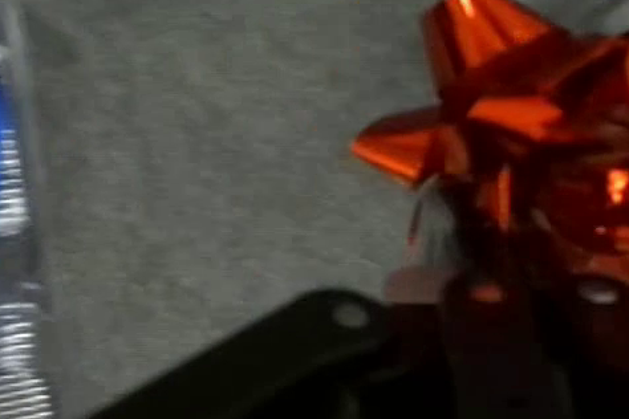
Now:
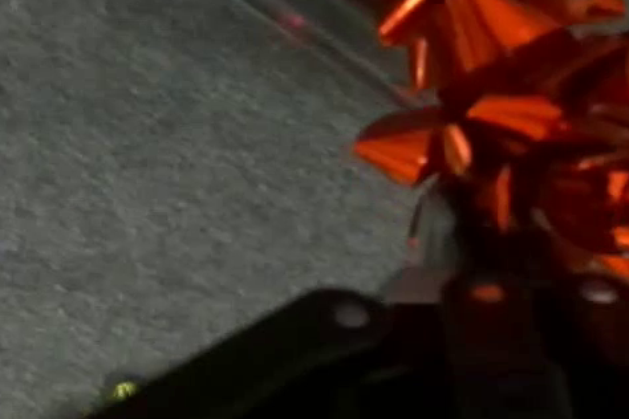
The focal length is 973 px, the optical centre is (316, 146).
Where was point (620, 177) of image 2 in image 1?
moved
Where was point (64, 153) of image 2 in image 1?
[259, 227]
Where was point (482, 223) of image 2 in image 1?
on the gripper
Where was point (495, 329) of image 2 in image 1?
on the gripper
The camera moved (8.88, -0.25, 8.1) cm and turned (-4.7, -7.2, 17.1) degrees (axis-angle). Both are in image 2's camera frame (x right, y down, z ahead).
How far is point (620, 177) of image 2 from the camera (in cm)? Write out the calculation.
Same point in image 1: it moved, so can't triangulate
Estimated depth ~ 14.9 cm
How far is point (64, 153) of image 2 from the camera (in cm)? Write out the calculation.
Same point in image 1: (259, 227)
Lens distortion: small
With the camera's turn undone = (259, 227) rotated by (4.7, 7.2, -17.1) degrees = (394, 143)
Disparity in x = 394 - 64 = 330 px
Pixels from centre = 394 - 316 = 78 px
Depth = (focal length * move right - pixels from centre * move ahead) / disparity = (973 * 8.88 - 78 * 8.1) / 330 = (8640.24 - 631.8) / 330 = 8008.44 / 330 = 24.3 cm
